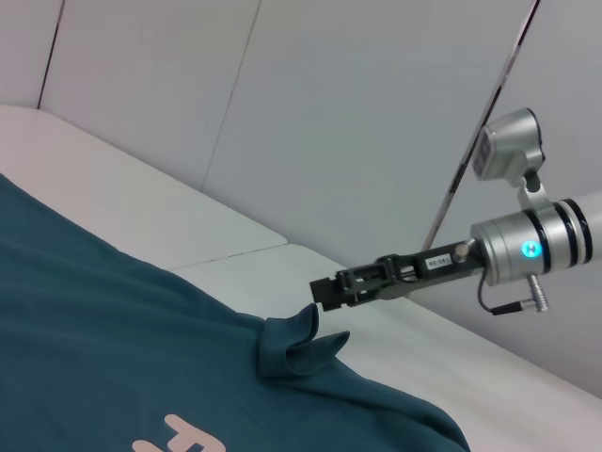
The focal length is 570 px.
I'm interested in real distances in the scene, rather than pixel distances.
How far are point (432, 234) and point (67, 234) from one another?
1.625 feet

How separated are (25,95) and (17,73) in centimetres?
4.6

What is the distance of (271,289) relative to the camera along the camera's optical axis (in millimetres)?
686

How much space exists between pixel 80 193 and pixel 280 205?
31.1 cm

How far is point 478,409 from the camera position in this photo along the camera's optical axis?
590mm

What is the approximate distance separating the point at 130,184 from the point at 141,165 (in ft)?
0.454

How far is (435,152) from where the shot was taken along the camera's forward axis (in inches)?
32.17

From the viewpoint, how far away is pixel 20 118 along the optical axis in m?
1.002

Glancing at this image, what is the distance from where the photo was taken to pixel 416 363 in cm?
64.1

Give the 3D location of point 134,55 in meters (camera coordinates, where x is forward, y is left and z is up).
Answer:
(1.014, 0.282, 0.307)

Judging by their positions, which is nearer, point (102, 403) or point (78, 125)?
point (102, 403)

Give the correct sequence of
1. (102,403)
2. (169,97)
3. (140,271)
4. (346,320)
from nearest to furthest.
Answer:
(102,403) < (140,271) < (346,320) < (169,97)

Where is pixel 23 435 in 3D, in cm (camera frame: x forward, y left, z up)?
(33.1, 15.5, -11.8)

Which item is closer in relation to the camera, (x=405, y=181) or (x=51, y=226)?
(x=51, y=226)

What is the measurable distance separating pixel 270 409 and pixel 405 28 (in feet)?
1.929

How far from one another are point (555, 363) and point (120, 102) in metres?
0.823

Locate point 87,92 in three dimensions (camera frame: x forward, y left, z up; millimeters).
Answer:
(1066, 381, 253)

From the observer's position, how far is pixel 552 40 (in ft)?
2.437

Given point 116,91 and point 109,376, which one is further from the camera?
point 116,91

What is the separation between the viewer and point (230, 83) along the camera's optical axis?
0.941m

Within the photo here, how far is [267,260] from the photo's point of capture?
78.0 centimetres

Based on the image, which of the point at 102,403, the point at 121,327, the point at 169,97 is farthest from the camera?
the point at 169,97

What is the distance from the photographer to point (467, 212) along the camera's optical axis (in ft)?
2.662
